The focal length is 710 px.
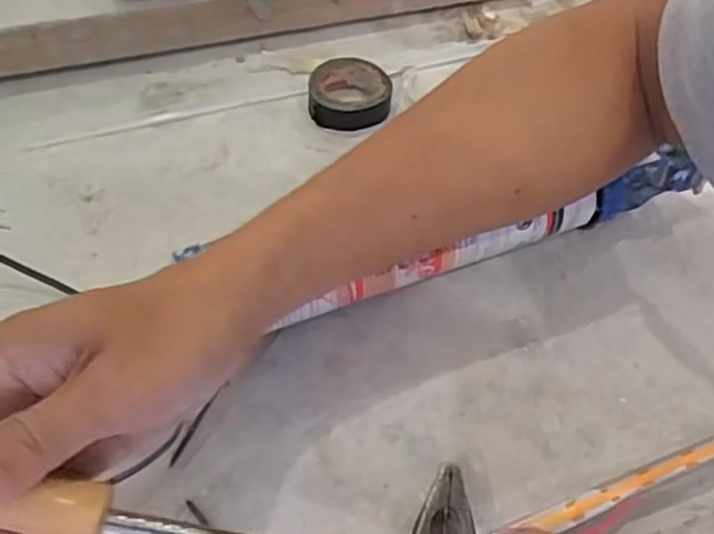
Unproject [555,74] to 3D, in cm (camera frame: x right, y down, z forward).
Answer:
(8.6, -8.3, 30.6)

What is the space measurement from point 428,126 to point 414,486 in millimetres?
162

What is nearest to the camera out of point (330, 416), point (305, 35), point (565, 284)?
point (330, 416)

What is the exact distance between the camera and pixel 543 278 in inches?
15.61

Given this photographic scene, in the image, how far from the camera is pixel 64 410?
8.95 inches

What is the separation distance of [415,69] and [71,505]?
1.186ft

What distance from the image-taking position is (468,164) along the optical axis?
30.1cm

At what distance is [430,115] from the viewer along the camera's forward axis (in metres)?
0.315

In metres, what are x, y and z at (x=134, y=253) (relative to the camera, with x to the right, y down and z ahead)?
(-0.126, -0.008, 0.402)

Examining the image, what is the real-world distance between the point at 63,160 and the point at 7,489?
26.7 centimetres

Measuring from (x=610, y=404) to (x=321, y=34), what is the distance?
0.322m

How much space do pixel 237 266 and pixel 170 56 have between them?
27.4 cm

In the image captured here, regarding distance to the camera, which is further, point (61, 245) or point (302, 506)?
point (61, 245)

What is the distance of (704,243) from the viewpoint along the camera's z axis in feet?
1.347

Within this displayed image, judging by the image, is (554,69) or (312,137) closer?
(554,69)

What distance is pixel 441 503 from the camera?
29.5 centimetres

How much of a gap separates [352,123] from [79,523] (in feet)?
0.998

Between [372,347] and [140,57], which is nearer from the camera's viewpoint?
[372,347]

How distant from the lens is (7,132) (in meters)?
0.451

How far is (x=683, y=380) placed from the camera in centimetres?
35.8

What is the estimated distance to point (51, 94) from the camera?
0.468 meters

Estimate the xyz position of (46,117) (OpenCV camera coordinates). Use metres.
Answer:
(-0.201, -0.097, 0.459)

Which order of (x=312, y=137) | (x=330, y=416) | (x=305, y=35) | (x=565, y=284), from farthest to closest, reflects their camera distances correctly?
(x=305, y=35) > (x=312, y=137) > (x=565, y=284) > (x=330, y=416)
